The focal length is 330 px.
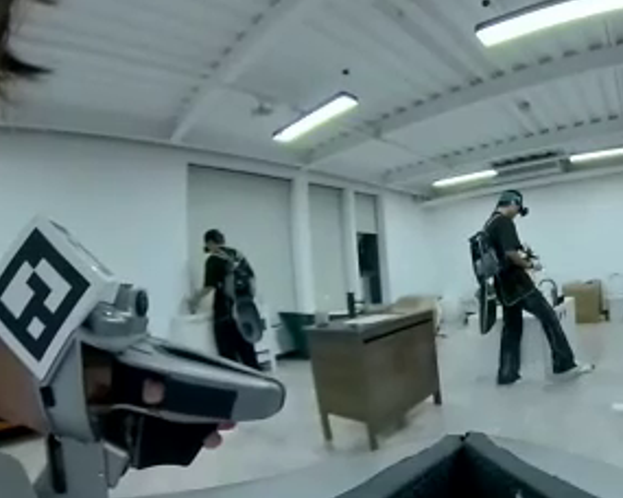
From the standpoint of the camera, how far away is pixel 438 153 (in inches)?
190.63

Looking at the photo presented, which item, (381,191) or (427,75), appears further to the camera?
(381,191)

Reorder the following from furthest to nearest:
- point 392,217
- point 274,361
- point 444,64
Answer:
1. point 392,217
2. point 274,361
3. point 444,64

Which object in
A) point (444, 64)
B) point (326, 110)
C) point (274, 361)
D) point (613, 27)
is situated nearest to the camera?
point (613, 27)

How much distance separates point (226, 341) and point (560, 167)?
528.4 cm

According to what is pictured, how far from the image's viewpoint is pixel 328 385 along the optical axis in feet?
6.585

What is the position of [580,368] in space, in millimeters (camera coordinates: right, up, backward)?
(2256, -1071, -2095)

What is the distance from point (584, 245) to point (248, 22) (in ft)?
17.725

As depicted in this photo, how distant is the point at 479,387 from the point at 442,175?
3.585 metres

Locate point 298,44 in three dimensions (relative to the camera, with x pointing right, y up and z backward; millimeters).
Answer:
(-216, 1660, -2668)

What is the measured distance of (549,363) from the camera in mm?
2109

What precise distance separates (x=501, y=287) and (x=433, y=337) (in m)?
0.720

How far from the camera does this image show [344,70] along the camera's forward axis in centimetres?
300.4

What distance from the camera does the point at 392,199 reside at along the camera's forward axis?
5565mm

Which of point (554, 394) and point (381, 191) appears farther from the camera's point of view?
point (381, 191)

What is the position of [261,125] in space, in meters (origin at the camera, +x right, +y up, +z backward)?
(-0.655, 1.459, -4.145)

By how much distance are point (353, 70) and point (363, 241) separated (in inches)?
119.93

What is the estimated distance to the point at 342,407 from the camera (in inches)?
75.89

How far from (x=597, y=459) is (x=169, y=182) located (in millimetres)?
4863

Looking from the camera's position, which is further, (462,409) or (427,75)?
(427,75)

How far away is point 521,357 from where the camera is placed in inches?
89.43

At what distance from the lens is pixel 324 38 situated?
255.8 centimetres

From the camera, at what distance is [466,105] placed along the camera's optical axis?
2.987 metres
